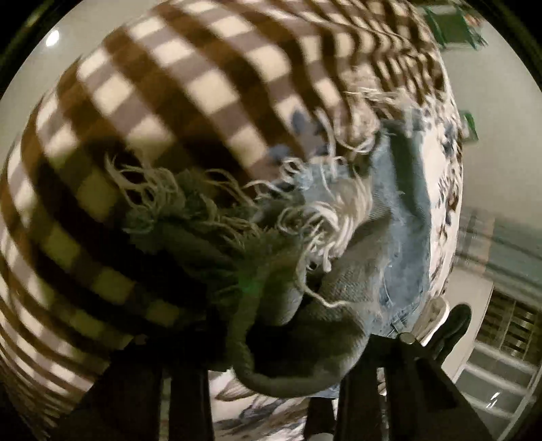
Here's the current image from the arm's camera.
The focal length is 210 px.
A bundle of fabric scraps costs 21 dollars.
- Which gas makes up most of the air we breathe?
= Nitrogen
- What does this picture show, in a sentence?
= It shows a close-up of frayed grey-blue fabric at a gripper's jaws, with a brown and cream checked cloth behind it.
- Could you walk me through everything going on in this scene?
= A crumpled piece of grey-blue fabric with frayed, pale threads is bunched up between dark gripper jaws at the bottom. Behind it lies a brown and cream checked cloth, with some pale, dark-patterned fabric to the right. A light surface and a few blurry items are visible along the right side.
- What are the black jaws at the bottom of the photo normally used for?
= Gripping and picking things up
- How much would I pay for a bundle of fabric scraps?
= A bundle of fabric scraps costs 21 dollars.
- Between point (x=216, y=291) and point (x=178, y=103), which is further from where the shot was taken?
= point (x=216, y=291)
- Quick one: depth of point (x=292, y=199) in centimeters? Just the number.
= 10.3
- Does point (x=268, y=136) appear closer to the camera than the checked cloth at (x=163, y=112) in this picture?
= nope
